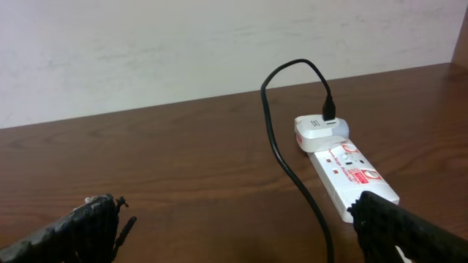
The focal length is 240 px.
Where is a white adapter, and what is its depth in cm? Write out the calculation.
Pixel: (320, 134)
Opposite edges: (296, 136), (347, 127)
Size in the image = √((347 − 296)² + (136 − 127)²) = 52 px
Real size ≈ 7.1 cm
Depth = focal length × real size ÷ size in the image = 240 × 7.1 ÷ 52 = 32.8 cm
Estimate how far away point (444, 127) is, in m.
0.384
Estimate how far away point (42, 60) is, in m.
0.558
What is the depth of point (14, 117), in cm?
63.2
